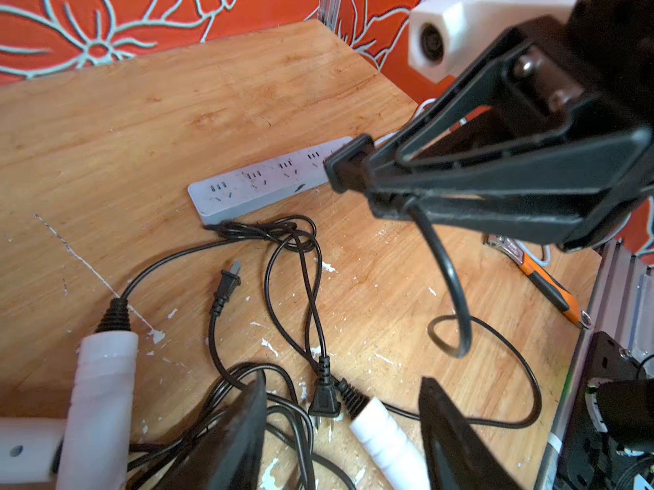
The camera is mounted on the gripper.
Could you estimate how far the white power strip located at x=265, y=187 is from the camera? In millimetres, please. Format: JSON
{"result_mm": 329}
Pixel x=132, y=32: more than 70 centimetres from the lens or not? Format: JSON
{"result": false}
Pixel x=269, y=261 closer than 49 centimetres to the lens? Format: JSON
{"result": true}
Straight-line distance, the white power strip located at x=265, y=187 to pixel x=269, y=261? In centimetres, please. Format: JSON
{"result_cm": 8.3}
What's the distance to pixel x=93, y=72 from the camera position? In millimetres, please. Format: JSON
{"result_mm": 387}
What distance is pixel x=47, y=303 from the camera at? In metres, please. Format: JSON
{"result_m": 0.255}
